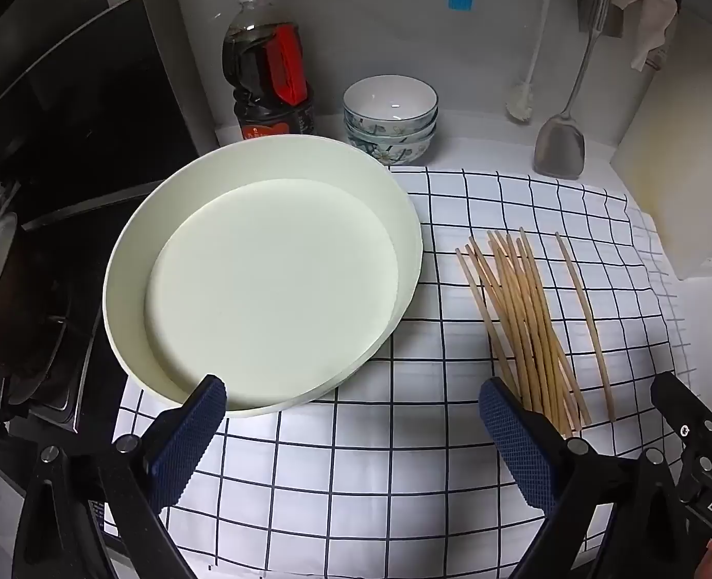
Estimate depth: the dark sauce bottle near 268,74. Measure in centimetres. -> around 27.7 cm
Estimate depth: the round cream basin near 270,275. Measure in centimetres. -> around 29.1 cm
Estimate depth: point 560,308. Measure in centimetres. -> around 29.3 cm
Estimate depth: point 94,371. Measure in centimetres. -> around 26.4 cm
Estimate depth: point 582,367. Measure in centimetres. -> around 25.9 cm
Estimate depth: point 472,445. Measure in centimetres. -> around 23.2 cm
